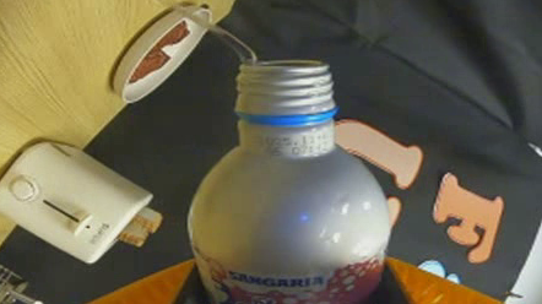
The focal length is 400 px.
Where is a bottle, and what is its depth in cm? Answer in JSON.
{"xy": [290, 220], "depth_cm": 10.3}
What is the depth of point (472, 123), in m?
1.084
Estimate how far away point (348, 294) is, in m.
0.112
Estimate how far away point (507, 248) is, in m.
1.046
